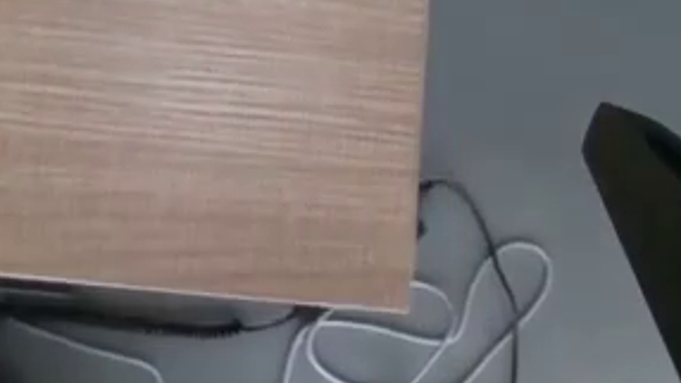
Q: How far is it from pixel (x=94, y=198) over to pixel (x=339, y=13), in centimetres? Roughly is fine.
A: Straight line: 13 cm.
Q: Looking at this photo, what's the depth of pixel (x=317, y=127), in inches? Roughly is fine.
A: It's about 13 in away.
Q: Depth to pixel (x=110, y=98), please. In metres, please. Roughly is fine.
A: Around 0.32 m.
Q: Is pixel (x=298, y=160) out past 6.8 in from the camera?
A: Yes.
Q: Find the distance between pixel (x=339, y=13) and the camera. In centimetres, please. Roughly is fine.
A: 34 cm or so.
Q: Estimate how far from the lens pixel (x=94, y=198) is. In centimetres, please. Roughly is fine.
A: 31 cm or so.
